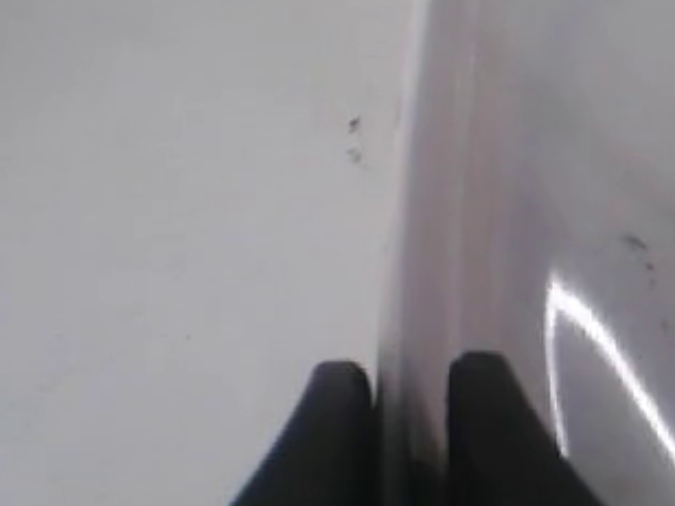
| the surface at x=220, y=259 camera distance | 21 cm |
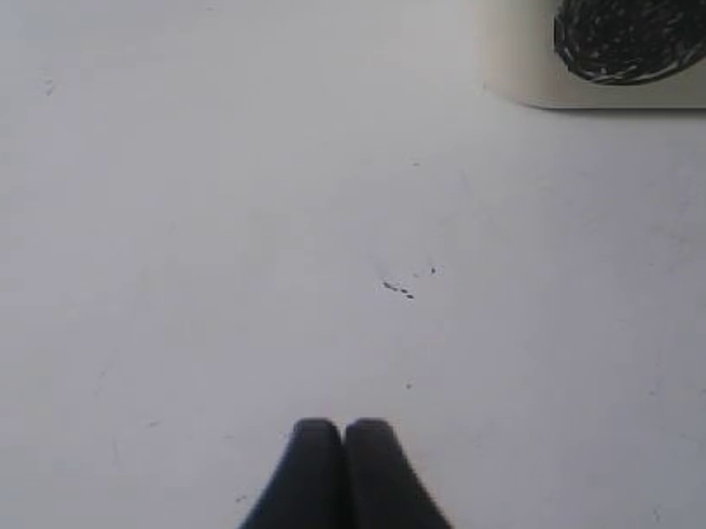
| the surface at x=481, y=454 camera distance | 27 cm |
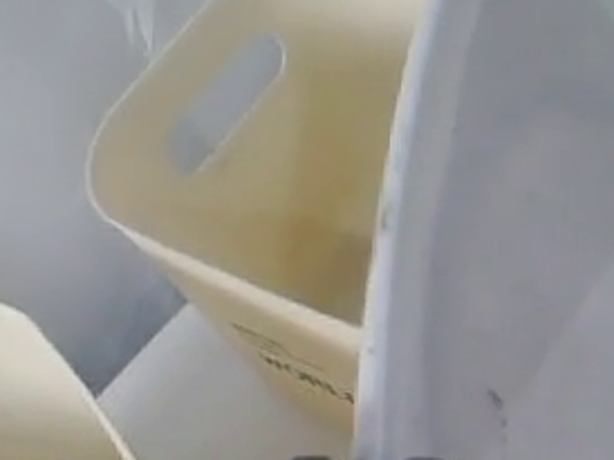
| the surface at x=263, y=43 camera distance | 52 cm |
